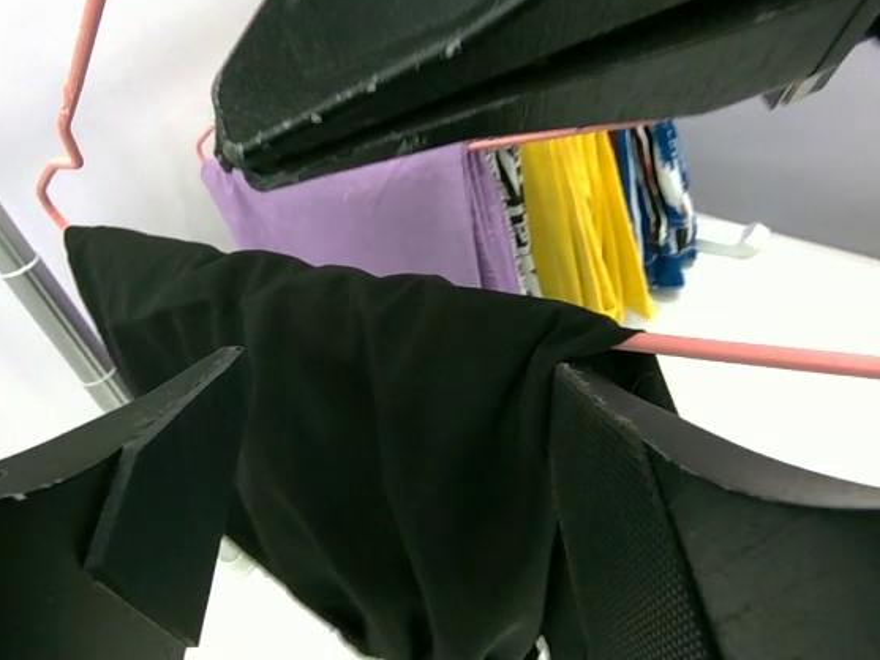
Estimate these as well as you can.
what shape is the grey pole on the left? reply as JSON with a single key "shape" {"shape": "cylindrical"}
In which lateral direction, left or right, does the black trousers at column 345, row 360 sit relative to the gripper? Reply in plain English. It's left for the black trousers at column 345, row 360.
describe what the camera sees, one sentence Black gripper fingers are close to a black cloth draped over a pink hanger, with more coloured cloths hanging behind it and a grey pole at the left.
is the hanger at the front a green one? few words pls No, it's pink.
